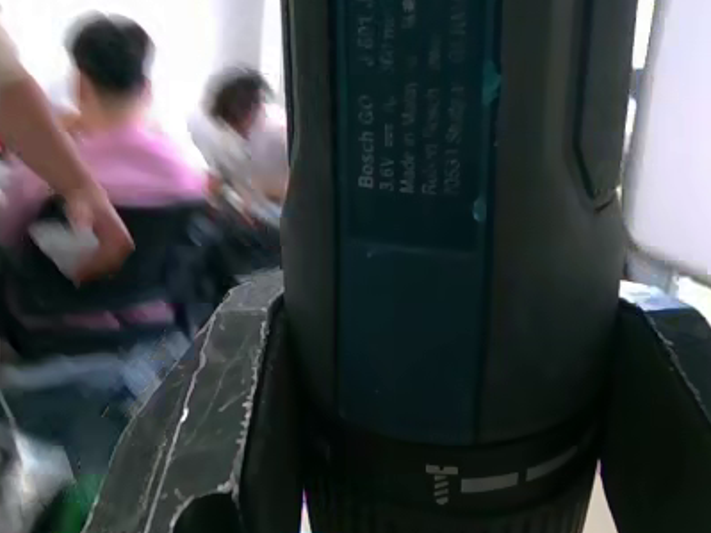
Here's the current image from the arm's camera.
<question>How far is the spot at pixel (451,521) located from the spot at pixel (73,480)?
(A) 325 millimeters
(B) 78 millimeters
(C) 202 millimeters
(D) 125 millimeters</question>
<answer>(A) 325 millimeters</answer>
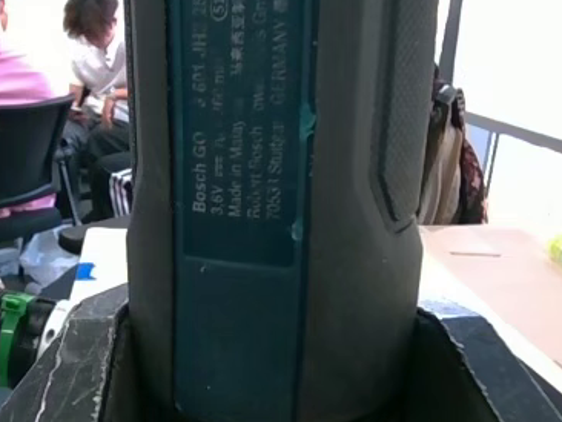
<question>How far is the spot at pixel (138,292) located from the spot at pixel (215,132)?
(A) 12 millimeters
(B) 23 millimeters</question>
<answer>(B) 23 millimeters</answer>
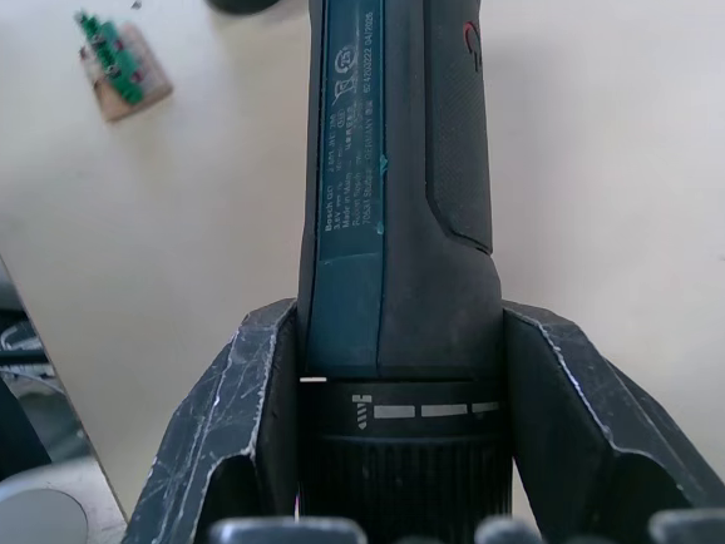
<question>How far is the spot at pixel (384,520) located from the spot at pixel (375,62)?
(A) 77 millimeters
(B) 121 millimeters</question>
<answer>(A) 77 millimeters</answer>
